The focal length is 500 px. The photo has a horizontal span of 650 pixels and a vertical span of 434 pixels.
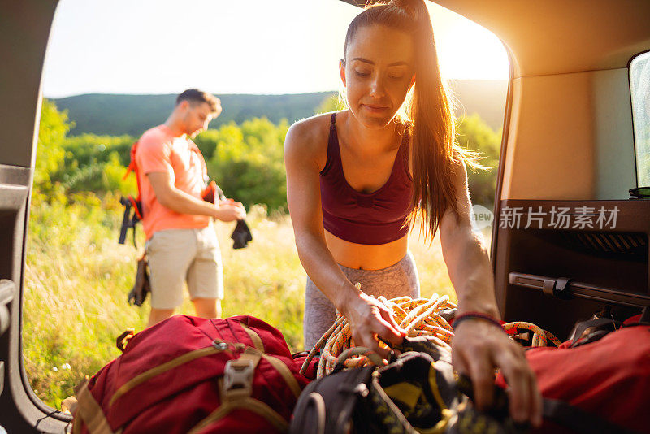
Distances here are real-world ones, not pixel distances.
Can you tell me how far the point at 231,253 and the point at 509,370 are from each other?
24.7 ft

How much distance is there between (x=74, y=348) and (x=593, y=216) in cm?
434

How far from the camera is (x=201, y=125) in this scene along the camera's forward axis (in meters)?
3.76

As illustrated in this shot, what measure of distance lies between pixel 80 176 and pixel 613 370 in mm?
14798

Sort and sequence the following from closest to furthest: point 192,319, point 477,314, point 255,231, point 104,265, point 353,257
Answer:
point 477,314 → point 192,319 → point 353,257 → point 104,265 → point 255,231

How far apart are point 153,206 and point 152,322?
797 mm

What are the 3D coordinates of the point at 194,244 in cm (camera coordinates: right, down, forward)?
(-91, 19, 354)

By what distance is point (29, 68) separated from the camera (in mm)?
1762

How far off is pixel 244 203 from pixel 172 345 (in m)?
16.9

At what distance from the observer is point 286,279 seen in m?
6.96

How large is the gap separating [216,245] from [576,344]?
2.92 m

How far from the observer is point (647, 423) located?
2.39 ft

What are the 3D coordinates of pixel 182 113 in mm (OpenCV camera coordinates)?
(-1033, -751, 3656)

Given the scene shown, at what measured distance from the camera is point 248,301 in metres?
6.57

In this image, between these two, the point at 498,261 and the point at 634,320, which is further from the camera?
the point at 498,261

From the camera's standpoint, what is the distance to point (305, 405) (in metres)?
0.84

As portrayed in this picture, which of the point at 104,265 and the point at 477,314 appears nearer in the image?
the point at 477,314

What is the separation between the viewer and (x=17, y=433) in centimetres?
194

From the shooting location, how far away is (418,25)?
151 centimetres

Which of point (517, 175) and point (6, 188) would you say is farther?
point (517, 175)

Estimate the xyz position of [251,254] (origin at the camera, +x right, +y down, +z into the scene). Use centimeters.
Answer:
(-120, 62, 824)

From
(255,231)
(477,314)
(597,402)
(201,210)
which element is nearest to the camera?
(597,402)

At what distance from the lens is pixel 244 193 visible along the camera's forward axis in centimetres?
1772
